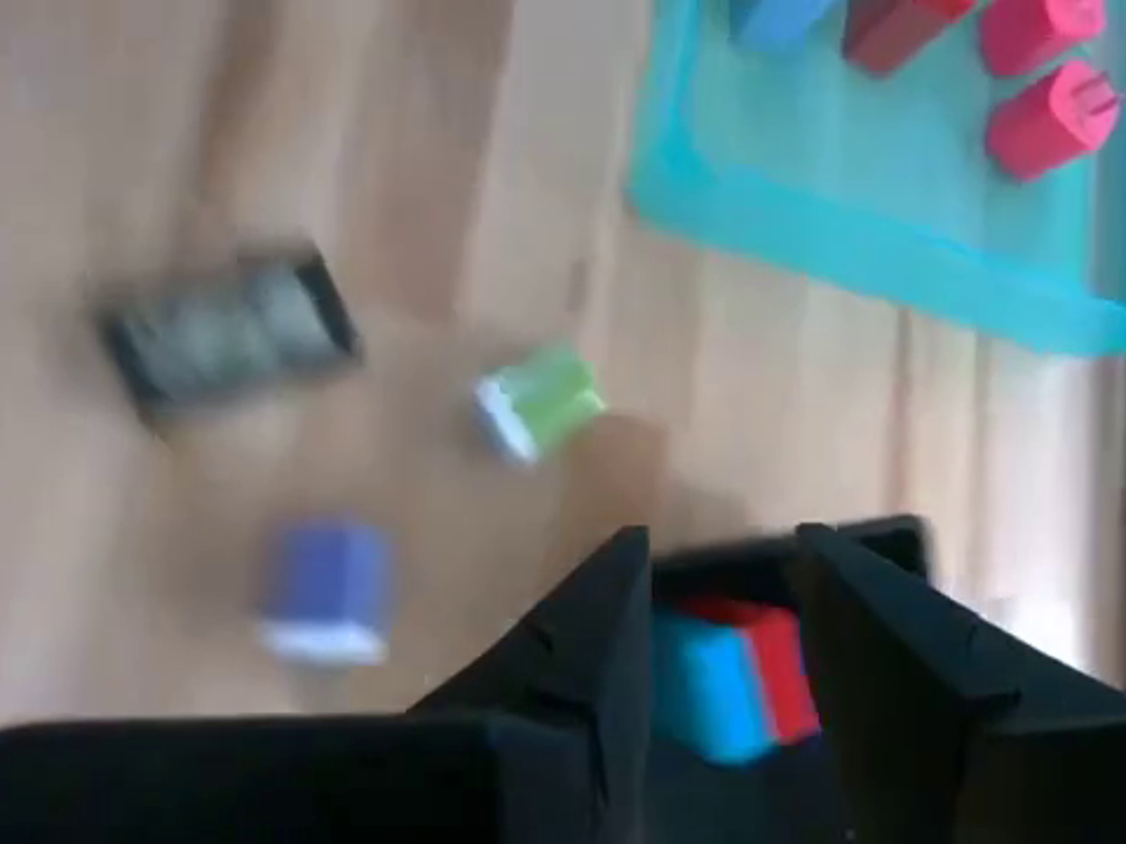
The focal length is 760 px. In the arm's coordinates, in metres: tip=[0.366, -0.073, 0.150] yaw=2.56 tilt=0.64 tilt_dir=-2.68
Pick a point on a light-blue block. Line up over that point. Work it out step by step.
Light-blue block: at (709, 704)
Going straight down, the gripper lands at: (529, 557)
Gap right in the image ≈ 0.039 m
Gap up in the image ≈ -0.040 m
Image right, in the arm's axes = (cos(yaw), sin(yaw)) = (cos(2.56), sin(2.56)) = (-0.836, 0.549)
Image up, in the arm's axes = (-sin(yaw), cos(yaw)) = (-0.549, -0.836)
Move = gap right × image right + gap up × image up = 0.039 × (-0.836, 0.549) + (-0.040) × (-0.549, -0.836) = (-0.011, 0.055) m
Goal = tip + move = (0.366, -0.073) + (-0.011, 0.055) = (0.355, -0.018) m
Length of the move = √((-0.011)² + 0.055²) = 0.056 m
Lined up to begin with (within 0.02 m)? 0.056 ≥ 0.02, so no
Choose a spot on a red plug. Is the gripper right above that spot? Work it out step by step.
Red plug: at (1054, 125)
Going straight down, the gripper lands at: (529, 557)
Gap right in the image ≈ 0.215 m
Gap up in the image ≈ 0.186 m
Image right, in the arm's axes = (cos(yaw), sin(yaw)) = (cos(2.56), sin(2.56)) = (-0.836, 0.549)
Image up, in the arm's axes = (-sin(yaw), cos(yaw)) = (-0.549, -0.836)
Move = gap right × image right + gap up × image up = 0.215 × (-0.836, 0.549) + 0.186 × (-0.549, -0.836) = (-0.282, -0.037) m
Goal = tip + move = (0.366, -0.073) + (-0.282, -0.037) = (0.084, -0.110) m
Length of the move = √((-0.282)² + (-0.037)²) = 0.284 m
Lined up (within 0.02 m)? 0.284 ≥ 0.02, so no
